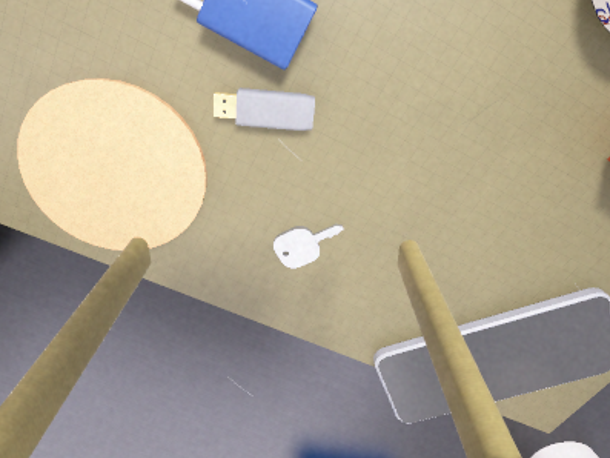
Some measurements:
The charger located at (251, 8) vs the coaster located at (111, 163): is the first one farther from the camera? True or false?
false
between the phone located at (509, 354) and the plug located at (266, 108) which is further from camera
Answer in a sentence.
Comparing how far the phone located at (509, 354) and the plug located at (266, 108) are from the camera, the farther is the phone.
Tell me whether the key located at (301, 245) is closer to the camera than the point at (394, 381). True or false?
true
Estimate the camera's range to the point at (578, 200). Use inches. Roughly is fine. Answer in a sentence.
The point at (578, 200) lies at roughly 9 inches from the camera.
